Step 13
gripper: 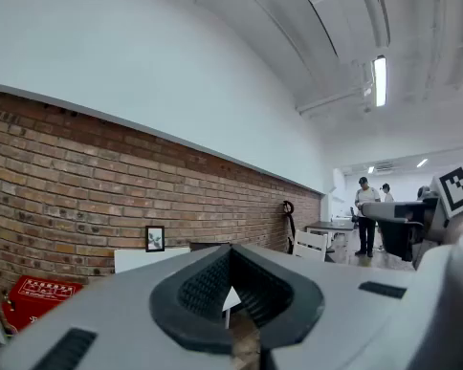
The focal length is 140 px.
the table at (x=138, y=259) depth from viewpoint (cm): 61
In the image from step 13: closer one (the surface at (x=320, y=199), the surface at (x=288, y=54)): surface at (x=288, y=54)
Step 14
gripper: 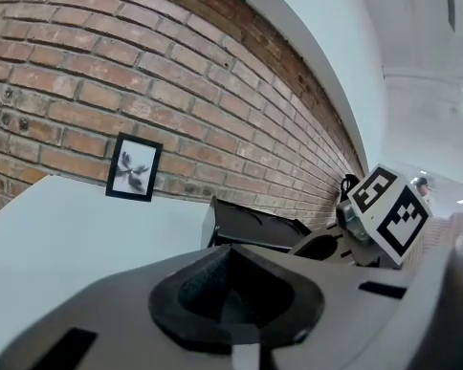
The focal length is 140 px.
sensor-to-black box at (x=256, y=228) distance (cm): 27
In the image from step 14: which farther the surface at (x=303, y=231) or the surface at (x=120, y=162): surface at (x=303, y=231)
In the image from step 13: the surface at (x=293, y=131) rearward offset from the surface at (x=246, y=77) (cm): 69
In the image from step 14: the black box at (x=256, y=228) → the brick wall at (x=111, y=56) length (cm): 51
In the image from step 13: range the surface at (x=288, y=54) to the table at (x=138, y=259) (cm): 273
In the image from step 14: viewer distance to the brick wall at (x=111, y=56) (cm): 20
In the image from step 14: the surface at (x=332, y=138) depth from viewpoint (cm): 84
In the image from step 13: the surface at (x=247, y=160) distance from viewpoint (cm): 121
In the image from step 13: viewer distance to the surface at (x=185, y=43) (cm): 79
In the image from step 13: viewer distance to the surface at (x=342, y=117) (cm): 280
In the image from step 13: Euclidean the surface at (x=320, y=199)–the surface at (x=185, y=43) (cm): 376
